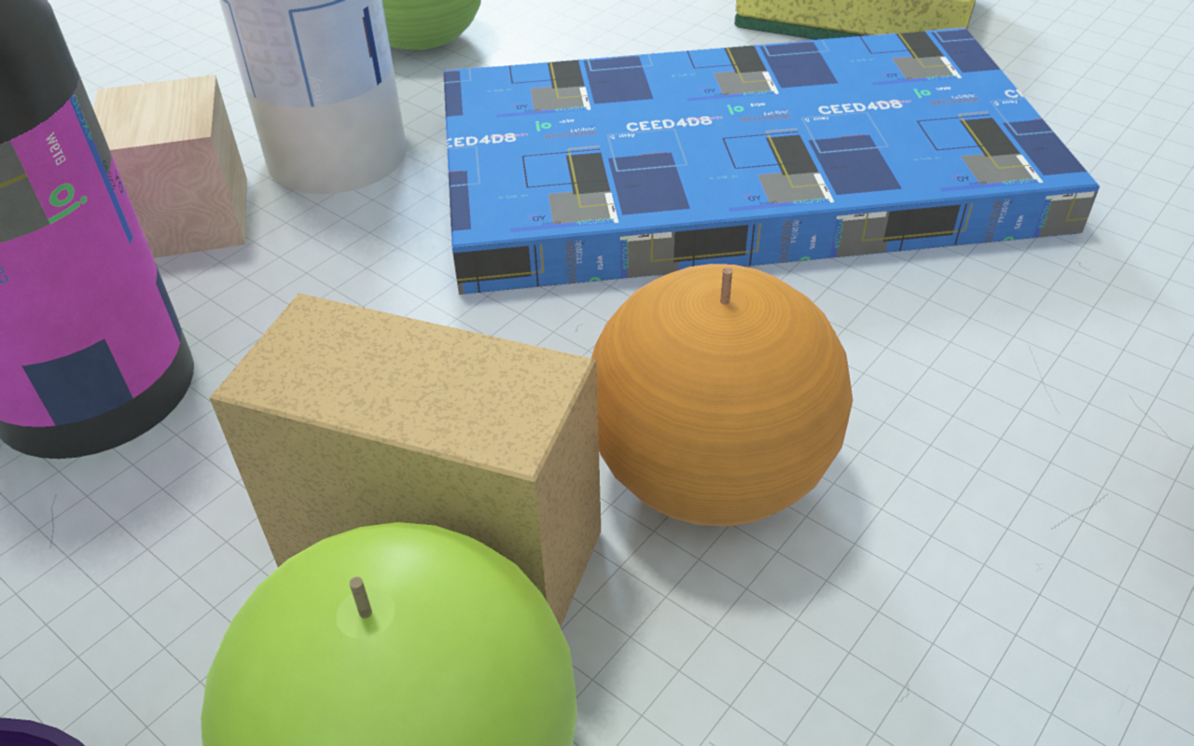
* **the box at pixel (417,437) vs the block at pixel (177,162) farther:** The block.
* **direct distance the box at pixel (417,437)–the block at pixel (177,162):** 20.0 cm.
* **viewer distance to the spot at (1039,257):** 38.6 cm.
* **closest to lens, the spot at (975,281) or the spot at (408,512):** The spot at (408,512).
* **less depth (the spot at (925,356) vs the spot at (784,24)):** The spot at (925,356).
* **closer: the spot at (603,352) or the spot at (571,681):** The spot at (571,681).
